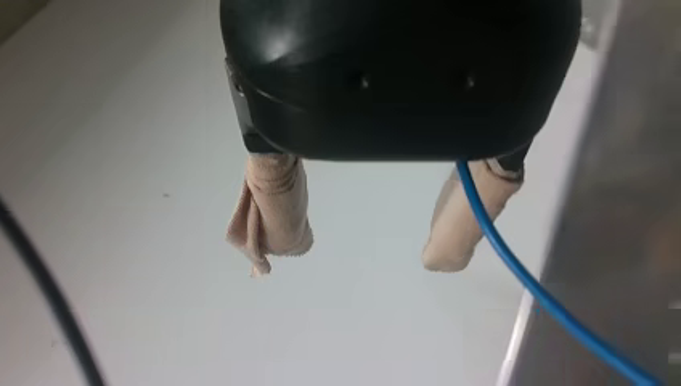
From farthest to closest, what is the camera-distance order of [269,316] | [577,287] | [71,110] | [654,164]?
[71,110], [269,316], [654,164], [577,287]

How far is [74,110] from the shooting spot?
5.045ft

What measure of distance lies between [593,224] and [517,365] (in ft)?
0.227

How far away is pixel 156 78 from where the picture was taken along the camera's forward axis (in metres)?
1.538

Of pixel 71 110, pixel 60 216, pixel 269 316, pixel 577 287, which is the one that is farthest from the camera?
pixel 71 110

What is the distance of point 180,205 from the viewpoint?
1203 mm

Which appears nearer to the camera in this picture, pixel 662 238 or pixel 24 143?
pixel 662 238

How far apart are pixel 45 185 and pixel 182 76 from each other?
498 millimetres

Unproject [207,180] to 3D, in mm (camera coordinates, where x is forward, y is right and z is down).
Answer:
(1231, -348, -69)

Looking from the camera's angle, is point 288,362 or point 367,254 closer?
point 288,362

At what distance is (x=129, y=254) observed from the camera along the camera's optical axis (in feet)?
3.769

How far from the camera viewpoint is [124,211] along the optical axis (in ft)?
4.047

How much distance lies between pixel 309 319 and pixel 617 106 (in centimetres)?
78.7

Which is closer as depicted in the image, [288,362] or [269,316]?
[288,362]

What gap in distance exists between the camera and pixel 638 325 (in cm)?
17.7

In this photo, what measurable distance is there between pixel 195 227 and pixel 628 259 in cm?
106.8

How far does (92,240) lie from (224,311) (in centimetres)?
44.0

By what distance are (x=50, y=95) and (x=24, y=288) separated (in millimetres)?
761

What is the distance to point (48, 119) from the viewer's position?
1.538 m

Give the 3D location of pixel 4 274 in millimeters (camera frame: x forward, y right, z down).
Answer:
(1196, -838, 161)

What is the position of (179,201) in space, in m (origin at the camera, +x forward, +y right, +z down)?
(1.211, -0.414, -0.016)

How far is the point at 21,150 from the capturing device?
1.476 meters

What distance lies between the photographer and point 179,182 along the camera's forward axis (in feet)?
4.096
